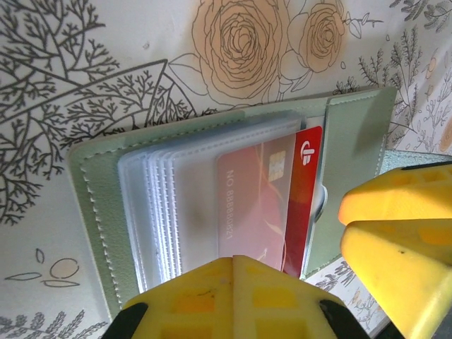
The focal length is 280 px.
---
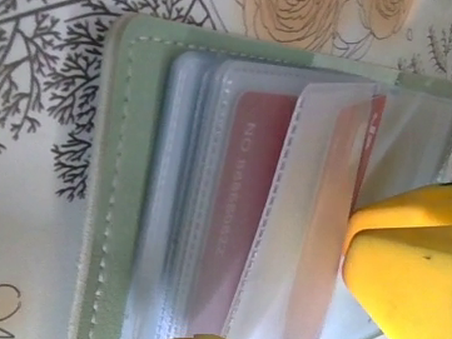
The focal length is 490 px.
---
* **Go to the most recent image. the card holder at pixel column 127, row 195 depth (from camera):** 0.09 meters.
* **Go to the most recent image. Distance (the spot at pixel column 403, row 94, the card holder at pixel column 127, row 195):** 0.10 meters.
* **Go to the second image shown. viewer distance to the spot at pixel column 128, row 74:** 0.08 meters.
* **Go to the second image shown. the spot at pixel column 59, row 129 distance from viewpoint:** 0.08 meters.
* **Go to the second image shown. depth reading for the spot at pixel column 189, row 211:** 0.09 meters.
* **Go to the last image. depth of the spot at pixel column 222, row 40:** 0.10 meters.
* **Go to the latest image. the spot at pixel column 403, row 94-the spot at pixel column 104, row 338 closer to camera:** The spot at pixel column 104, row 338.
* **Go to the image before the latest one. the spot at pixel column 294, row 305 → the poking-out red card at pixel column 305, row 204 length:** 0.07 meters.
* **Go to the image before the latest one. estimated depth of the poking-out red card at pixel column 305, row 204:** 0.13 meters.
